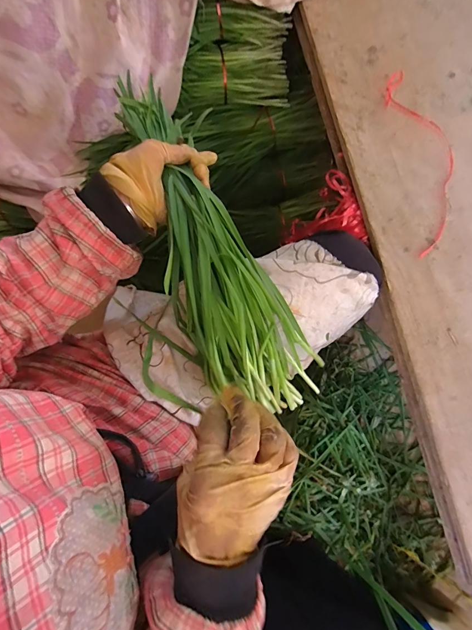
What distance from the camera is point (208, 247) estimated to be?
314mm

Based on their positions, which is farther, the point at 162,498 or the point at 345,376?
the point at 345,376

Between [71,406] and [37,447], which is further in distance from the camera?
[71,406]

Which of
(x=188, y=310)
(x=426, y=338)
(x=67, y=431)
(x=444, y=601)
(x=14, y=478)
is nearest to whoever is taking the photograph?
(x=14, y=478)

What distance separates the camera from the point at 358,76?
0.465 metres

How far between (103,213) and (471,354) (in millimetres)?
419

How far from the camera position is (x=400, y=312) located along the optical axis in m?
0.378

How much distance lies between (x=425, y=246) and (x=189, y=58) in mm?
486

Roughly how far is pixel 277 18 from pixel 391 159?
31.9 cm

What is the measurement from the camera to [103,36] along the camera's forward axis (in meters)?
0.454

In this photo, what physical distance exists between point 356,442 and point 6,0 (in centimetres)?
84.7

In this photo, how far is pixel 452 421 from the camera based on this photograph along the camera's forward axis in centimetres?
35.1

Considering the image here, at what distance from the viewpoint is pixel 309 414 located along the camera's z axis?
0.602m

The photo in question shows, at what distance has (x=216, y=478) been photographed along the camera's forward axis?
224mm

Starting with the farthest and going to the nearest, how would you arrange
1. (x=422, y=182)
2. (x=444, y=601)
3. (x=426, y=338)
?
(x=444, y=601) → (x=422, y=182) → (x=426, y=338)

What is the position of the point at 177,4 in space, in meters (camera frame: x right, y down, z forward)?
(-0.082, -0.439, 0.469)

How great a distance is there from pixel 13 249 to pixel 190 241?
15.7cm

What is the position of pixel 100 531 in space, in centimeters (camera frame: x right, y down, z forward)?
(-9.7, 15.5, 23.5)

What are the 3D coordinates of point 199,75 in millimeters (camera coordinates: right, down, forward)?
(-62, -411, 569)

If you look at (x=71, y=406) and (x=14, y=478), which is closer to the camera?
(x=14, y=478)

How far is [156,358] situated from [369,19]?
0.575 m

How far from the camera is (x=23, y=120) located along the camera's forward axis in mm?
524

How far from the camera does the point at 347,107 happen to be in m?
0.448
